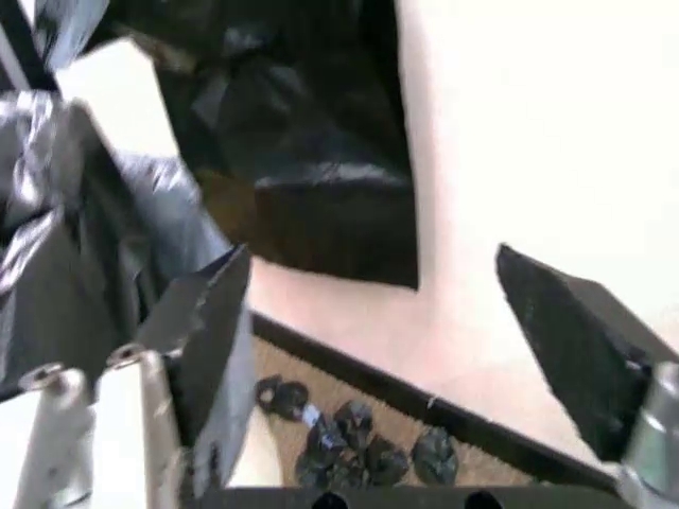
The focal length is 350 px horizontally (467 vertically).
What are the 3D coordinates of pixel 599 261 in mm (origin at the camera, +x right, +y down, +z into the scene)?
(247, 3, 315)

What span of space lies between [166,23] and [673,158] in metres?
0.413

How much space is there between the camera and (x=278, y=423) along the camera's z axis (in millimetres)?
585

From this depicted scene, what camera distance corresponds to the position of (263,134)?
38.3cm

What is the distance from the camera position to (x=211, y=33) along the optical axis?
0.305 m

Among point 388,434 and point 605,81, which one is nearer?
point 605,81

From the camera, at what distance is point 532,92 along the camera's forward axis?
0.947 feet

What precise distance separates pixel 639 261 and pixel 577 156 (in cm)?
9.2

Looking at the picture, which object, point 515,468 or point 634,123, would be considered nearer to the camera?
point 634,123

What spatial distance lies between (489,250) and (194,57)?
33.5cm

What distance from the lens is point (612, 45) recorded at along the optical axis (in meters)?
0.250

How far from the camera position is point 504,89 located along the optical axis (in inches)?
11.72

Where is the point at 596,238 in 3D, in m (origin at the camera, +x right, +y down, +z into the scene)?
(0.239, -0.013, 0.309)

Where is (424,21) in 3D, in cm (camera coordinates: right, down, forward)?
(8.2, -16.0, 30.9)

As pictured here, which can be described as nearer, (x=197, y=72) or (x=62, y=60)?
(x=62, y=60)

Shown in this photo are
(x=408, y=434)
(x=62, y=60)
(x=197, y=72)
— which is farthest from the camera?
(x=408, y=434)

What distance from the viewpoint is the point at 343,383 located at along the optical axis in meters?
0.613

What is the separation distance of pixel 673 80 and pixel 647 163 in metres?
0.048

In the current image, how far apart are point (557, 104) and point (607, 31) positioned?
0.154 feet

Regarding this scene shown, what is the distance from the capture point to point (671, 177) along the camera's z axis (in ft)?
0.868

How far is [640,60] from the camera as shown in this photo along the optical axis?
24.6 cm

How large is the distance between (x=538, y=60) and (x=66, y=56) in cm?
36.4

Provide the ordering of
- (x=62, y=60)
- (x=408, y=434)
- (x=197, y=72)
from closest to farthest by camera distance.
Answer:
(x=62, y=60), (x=197, y=72), (x=408, y=434)
